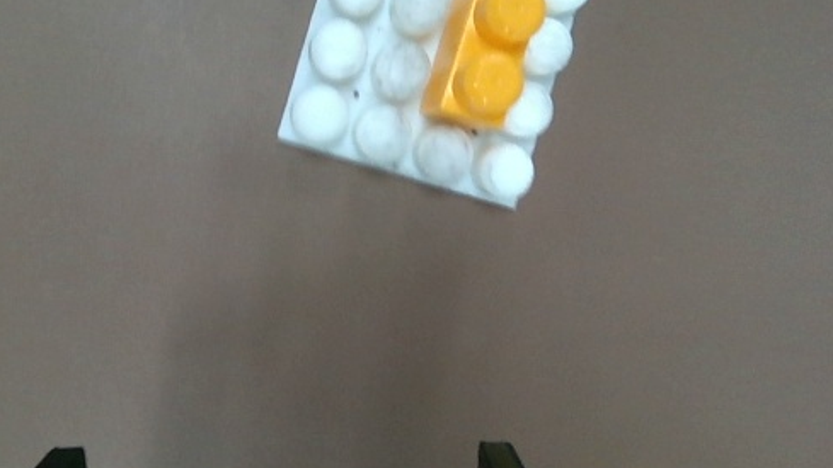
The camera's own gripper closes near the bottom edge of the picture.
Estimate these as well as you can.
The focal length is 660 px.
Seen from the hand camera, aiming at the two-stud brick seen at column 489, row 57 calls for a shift up.
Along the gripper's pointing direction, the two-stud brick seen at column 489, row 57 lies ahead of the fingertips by 12.7 cm.
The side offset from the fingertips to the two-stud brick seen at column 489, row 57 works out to 7.9 cm right.
